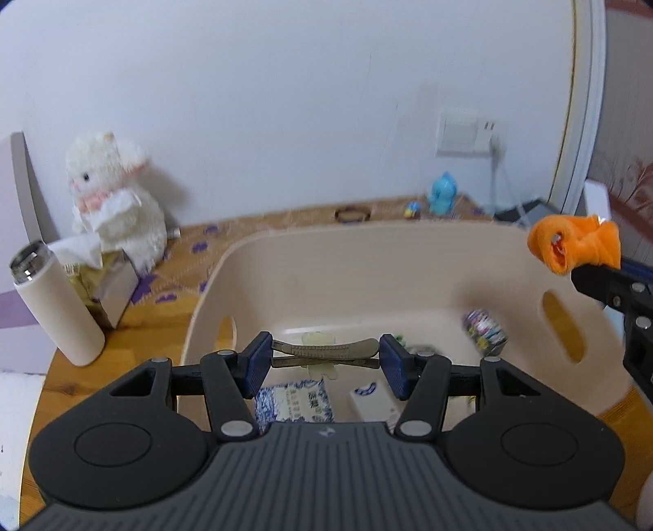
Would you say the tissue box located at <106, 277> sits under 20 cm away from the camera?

nope

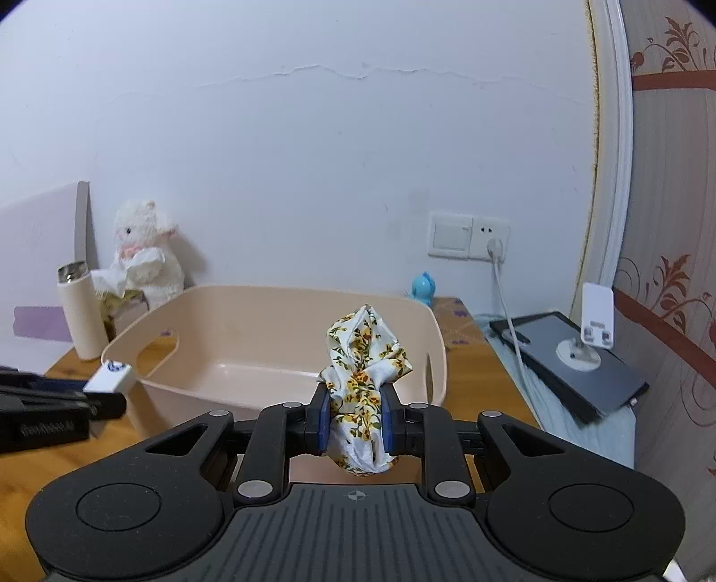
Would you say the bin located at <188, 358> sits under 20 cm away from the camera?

nope

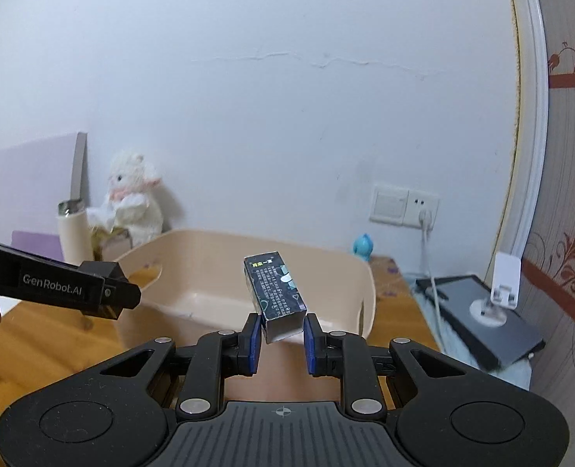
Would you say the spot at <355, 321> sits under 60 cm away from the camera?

yep

